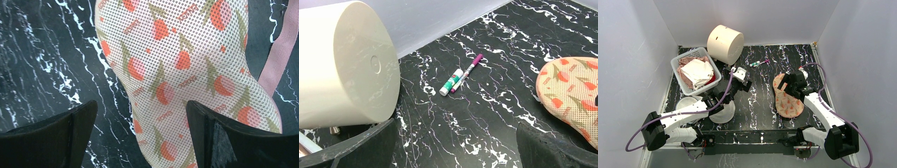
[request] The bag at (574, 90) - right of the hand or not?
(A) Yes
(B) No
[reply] (A) Yes
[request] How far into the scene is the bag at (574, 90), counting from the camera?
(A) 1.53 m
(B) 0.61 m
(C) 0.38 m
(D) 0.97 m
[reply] (C) 0.38 m
